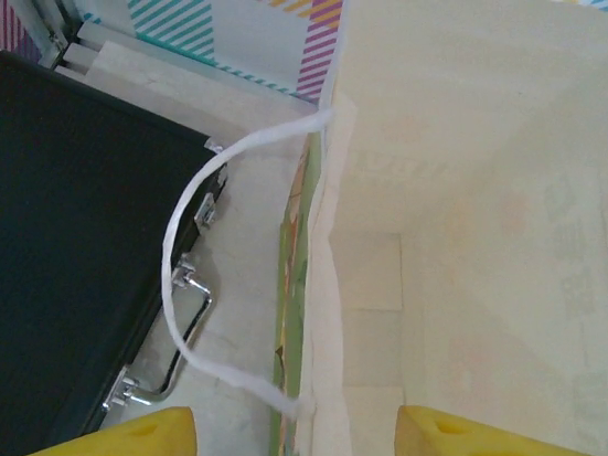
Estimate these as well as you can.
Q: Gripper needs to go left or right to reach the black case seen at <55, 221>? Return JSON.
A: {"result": "left"}
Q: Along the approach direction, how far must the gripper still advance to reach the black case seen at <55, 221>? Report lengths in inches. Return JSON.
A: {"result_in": 9}
